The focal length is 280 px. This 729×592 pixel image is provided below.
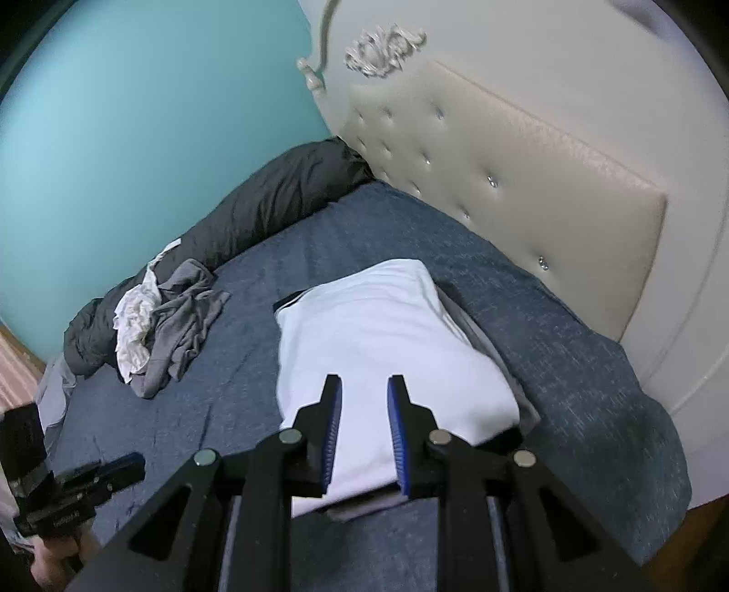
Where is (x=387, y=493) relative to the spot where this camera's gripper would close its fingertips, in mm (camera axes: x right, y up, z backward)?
(22, -144, -106)

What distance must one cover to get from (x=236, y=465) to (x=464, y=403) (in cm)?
18.4

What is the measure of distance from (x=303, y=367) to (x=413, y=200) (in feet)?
1.678

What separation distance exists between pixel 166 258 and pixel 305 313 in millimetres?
897

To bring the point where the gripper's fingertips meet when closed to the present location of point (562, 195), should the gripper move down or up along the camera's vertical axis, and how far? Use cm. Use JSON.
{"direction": "up", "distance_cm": 16.1}

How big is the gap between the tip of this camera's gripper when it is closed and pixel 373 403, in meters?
0.116

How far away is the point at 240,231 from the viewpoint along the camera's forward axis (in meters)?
0.846

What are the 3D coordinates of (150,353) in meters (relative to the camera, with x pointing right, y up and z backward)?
(-0.633, -0.123, -0.643)

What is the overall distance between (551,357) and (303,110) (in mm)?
1185

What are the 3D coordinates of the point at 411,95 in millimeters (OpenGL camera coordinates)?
(80, 369, -369)

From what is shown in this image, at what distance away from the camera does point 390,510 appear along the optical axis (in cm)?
24.7

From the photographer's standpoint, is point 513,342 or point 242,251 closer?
point 513,342

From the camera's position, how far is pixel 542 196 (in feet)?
0.849

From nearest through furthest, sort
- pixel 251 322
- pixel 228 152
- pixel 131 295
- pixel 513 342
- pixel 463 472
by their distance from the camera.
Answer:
pixel 463 472, pixel 513 342, pixel 251 322, pixel 131 295, pixel 228 152

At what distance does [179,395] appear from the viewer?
0.550m

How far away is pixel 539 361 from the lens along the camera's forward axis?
28.1 centimetres

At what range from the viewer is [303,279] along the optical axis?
651mm

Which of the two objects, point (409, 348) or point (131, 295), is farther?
point (131, 295)

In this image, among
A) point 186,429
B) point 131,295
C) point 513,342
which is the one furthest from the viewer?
point 131,295

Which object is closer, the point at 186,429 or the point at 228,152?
the point at 186,429

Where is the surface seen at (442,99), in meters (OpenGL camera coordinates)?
(0.113, 0.308, -0.310)

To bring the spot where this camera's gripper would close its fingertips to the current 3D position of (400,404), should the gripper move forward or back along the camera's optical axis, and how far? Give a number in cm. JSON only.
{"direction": "back", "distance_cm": 3.2}

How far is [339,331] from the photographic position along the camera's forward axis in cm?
32.1

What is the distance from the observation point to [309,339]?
34.0cm

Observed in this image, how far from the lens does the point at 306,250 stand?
2.454 feet

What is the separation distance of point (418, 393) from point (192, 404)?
1.742 ft

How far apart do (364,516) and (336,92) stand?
101.0cm
